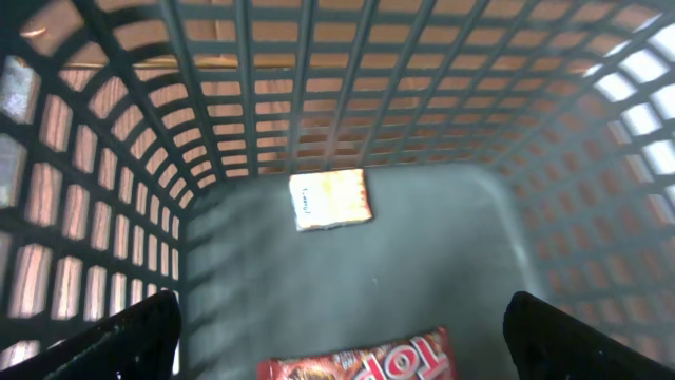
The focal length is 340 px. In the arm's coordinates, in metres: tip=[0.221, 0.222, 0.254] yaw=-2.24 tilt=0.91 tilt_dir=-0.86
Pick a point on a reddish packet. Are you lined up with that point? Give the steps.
Reddish packet: at (413, 358)
Where the gripper would land if lowered straight down: (276, 336)
Gap right in the picture ≈ 0.119 m
Gap up in the picture ≈ -0.017 m
Picture right, in the arm's axes = (cos(yaw), sin(yaw)) = (cos(-2.24), sin(-2.24)) = (-0.620, -0.784)
Picture up, in the arm's axes = (-sin(yaw), cos(yaw)) = (0.784, -0.620)
Move = gap right * picture right + gap up * picture up = 0.119 * (-0.620, -0.784) + (-0.017) * (0.784, -0.620) = (-0.087, -0.083) m
New position = tip + move = (0.221, 0.222) + (-0.087, -0.083) = (0.134, 0.139) m
Length of the move = sqrt((-0.087)^2 + (-0.083)^2) = 0.120 m
Lined up (within 0.02 m)? 0.120 >= 0.02, so no
